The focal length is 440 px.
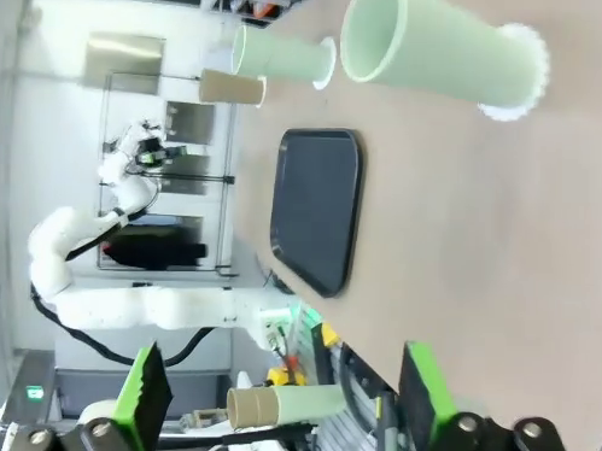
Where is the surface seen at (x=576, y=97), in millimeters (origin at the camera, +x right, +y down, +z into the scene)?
(225, -104, 298)

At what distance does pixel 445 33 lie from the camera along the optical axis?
279 millimetres

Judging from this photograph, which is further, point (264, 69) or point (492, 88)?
point (264, 69)

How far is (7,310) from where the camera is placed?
12.577 ft

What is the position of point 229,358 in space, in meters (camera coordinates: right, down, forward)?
(-0.848, 1.610, 5.091)

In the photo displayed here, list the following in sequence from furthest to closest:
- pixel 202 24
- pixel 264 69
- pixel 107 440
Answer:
pixel 202 24 > pixel 264 69 > pixel 107 440

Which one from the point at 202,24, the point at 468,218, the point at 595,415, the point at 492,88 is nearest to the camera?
the point at 595,415

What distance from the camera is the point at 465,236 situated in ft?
1.386

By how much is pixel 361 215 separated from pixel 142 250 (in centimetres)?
362.0

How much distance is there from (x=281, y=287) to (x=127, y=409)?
42.89 inches

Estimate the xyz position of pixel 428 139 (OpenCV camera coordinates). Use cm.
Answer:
(14.6, -9.8, 48.0)

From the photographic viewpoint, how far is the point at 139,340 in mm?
4613

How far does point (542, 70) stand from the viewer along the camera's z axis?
0.329 m

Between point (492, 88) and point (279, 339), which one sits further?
point (279, 339)

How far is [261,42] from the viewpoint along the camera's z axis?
659 millimetres

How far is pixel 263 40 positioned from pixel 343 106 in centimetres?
16.7

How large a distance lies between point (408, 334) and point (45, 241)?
97.2 centimetres

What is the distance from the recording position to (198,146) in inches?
163.27

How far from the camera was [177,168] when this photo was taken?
412.8 cm

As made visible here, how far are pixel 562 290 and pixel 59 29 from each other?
15.131 ft

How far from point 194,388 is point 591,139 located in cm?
529.5

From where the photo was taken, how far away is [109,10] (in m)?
3.713

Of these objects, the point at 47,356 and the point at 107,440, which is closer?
the point at 107,440
